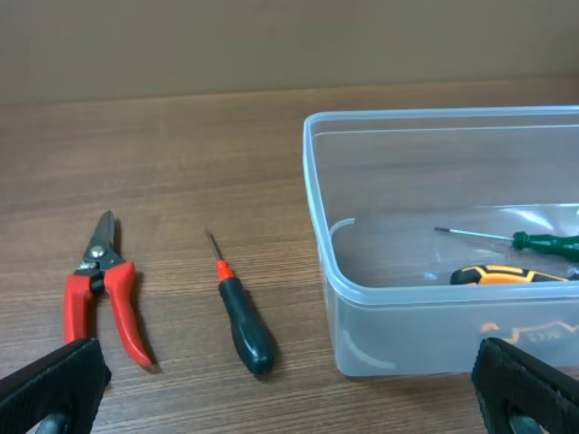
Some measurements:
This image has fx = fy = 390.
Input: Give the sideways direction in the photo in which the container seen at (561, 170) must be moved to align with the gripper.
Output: left
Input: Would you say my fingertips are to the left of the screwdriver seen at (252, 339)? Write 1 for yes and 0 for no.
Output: 0
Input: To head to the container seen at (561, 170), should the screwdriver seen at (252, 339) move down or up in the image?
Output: up
